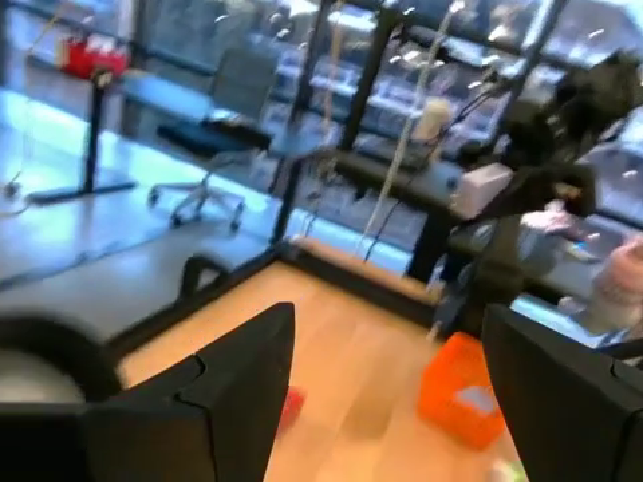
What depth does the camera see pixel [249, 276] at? 718 mm.
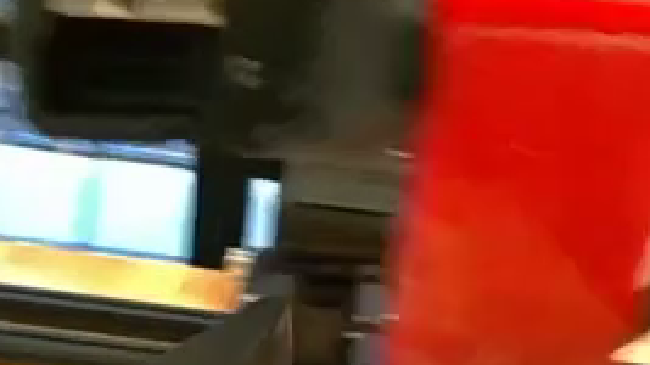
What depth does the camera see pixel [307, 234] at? 485 mm.
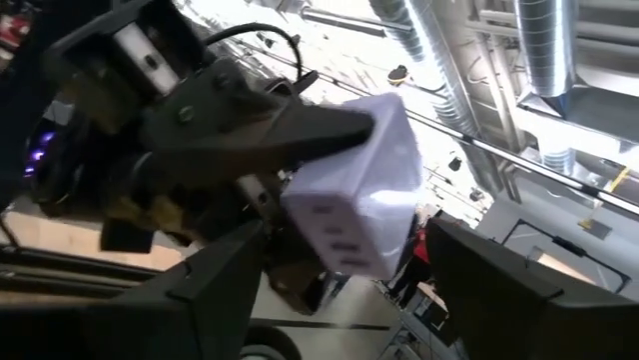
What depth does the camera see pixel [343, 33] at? 4188 mm.
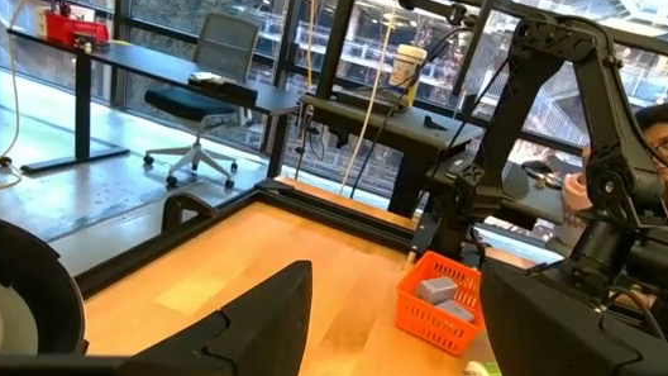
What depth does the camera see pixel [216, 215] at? 651 mm.
